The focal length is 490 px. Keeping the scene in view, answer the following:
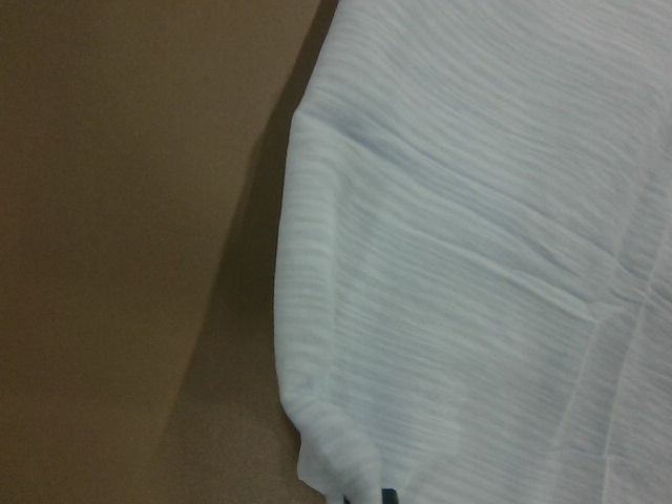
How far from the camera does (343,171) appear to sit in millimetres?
193

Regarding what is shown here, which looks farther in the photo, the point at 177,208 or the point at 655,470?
the point at 655,470

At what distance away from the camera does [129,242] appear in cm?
17.5

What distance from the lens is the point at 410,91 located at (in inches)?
7.99

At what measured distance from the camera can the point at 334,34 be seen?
0.193 meters

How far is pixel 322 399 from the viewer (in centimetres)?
18.5

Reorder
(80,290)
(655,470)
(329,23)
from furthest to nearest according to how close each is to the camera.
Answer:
(655,470)
(329,23)
(80,290)

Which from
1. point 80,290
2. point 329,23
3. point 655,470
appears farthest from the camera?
point 655,470

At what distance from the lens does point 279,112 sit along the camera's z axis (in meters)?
0.190

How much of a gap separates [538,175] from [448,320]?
7.8 centimetres

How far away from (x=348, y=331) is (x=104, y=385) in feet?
0.299

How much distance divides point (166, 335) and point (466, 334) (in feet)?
0.402

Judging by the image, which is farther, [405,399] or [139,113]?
[405,399]

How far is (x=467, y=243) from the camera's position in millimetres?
210

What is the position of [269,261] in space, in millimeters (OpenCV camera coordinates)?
(-26, 3, 189)

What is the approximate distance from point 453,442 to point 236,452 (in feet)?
0.299

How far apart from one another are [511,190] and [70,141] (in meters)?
0.177

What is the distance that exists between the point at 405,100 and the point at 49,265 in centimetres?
14.8

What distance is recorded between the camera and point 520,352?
21.7 centimetres

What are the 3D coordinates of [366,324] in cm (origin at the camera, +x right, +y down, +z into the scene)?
(1.2, 2.8, 19.8)

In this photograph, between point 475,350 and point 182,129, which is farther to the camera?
point 475,350

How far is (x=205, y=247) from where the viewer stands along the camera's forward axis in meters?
0.183

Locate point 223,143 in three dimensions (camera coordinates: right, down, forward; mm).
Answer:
(-43, -42, 184)
